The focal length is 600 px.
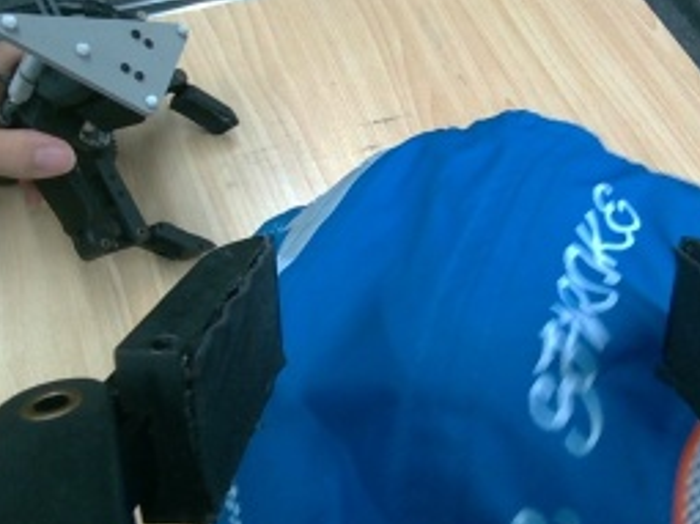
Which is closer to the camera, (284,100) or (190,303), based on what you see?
(190,303)

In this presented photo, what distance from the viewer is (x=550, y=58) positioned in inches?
18.44

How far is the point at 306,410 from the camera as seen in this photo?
0.12 metres

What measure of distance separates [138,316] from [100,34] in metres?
0.16

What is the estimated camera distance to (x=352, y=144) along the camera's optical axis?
42.2cm

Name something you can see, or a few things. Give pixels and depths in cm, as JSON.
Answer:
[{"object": "blurred blue fabric", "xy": [487, 360], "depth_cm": 11.9}]

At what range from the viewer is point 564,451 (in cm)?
11.3

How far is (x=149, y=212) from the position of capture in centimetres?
39.8

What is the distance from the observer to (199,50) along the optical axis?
0.46m

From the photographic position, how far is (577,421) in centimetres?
11.4

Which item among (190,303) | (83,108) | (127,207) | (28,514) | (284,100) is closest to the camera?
(28,514)

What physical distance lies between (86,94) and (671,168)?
1.284ft

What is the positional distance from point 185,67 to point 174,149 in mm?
73

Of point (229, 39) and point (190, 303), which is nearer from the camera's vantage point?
point (190, 303)

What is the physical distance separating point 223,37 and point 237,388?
0.43 meters

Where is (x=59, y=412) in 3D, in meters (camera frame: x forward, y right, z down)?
(0.067, -0.030, 0.016)

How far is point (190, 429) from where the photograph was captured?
71 mm

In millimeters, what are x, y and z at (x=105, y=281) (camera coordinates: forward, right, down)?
(379, -145, 11)
